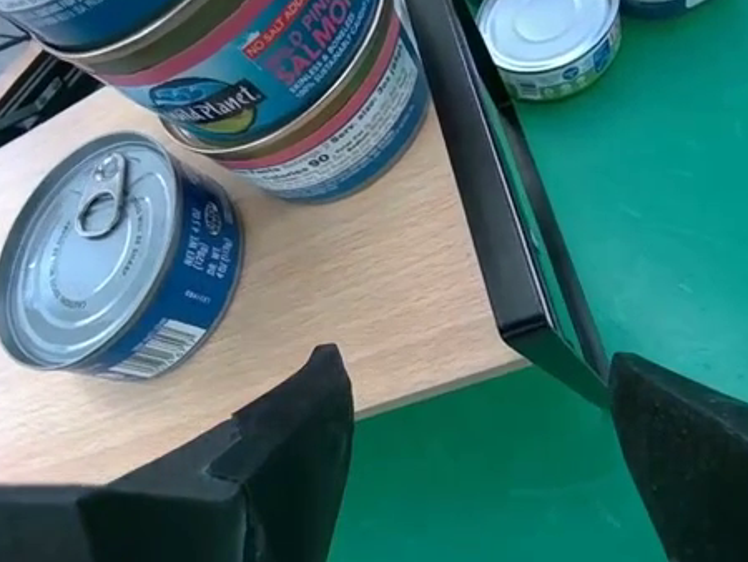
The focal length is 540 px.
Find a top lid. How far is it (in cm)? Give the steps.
Position in the image: (88, 241)
Opposite edges: (30, 363), (143, 137)
Apparent span = sqrt((143 - 30)**2 + (363 - 137)**2) = 253 px
Actual span ~ 8.3 cm
Distance = focal length * actual span / apparent span = 540 * 8.3 / 253 = 17.7 cm
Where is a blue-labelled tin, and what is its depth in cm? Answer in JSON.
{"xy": [82, 12], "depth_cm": 10.5}
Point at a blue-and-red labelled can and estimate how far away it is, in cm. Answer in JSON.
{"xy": [314, 162], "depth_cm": 16.1}
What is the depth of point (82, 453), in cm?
19.3
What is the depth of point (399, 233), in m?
0.172
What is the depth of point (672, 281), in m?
0.281
